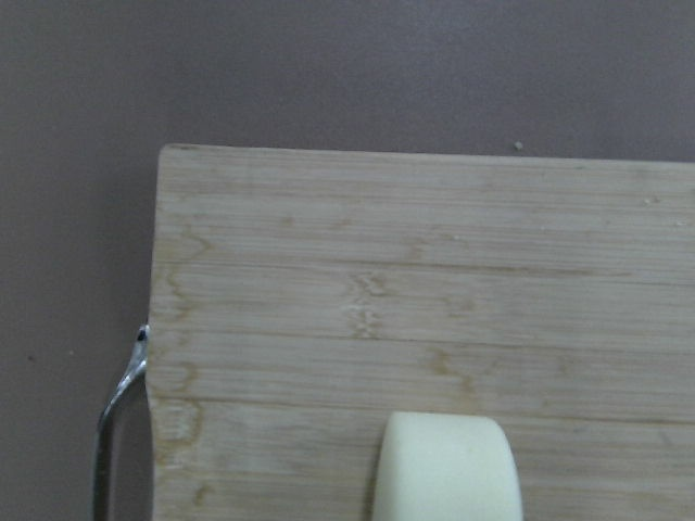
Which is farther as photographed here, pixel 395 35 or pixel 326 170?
pixel 395 35

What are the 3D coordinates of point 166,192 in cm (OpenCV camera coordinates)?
(-6.2, -2.3, 17.1)

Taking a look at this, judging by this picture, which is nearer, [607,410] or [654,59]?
[607,410]

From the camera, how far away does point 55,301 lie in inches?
7.45

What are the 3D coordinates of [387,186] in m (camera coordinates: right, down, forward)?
(0.013, -0.025, 0.170)

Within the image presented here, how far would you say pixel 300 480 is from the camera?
6.42 inches

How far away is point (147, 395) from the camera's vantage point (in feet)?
0.55

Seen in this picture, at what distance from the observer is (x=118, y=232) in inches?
7.50

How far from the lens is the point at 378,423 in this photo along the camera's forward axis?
0.16 metres

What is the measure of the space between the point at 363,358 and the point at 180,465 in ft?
0.23

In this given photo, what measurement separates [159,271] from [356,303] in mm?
67

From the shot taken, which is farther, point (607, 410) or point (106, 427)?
point (106, 427)

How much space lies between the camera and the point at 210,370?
0.17 meters

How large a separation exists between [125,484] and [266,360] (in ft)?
0.24

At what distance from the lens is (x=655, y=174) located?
6.66 inches

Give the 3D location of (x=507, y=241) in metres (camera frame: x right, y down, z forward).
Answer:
(0.053, -0.006, 0.168)

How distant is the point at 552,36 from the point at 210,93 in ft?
0.44

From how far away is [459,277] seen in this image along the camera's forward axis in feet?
0.55

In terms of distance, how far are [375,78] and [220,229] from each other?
0.272 ft

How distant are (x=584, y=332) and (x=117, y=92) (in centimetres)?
19.2

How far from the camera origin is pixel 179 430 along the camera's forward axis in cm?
16.5
